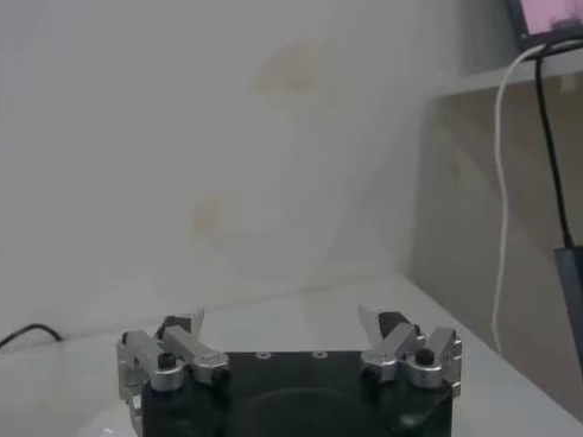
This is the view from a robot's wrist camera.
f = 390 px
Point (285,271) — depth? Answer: Around 60 centimeters
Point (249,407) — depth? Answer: Around 13 centimeters
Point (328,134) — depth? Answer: Around 57 centimeters
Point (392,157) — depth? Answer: Around 59 centimeters
